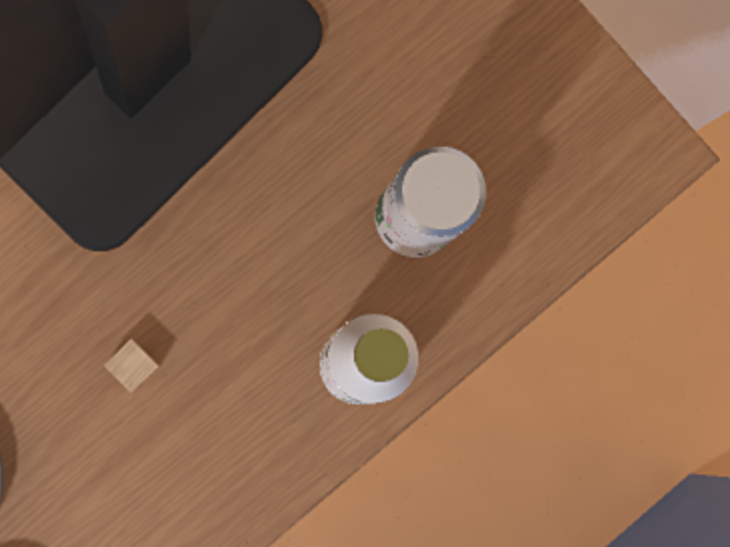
(1) In terms of depth, which comes first from the camera: the can located at 431,202 or the monitor located at 3,69?
Solution: monitor
(2) distance camera the point at 459,208
Measure in inches. Leave out the unit.
Solution: 41.1
(3) Tell me whether the point at 564,298 is closer to the camera than the cube located at 131,367.
Solution: No.
(4) I need to know which of the point at 288,79 and the point at 425,445 is farther from the camera.
Solution: point at 425,445
(5) Would you say the point at 385,206 sits under 25 inches away from the camera?
Solution: No.
(6) the depth at the point at 85,210? Measure in inches. Leave out the unit.
Solution: 45.2
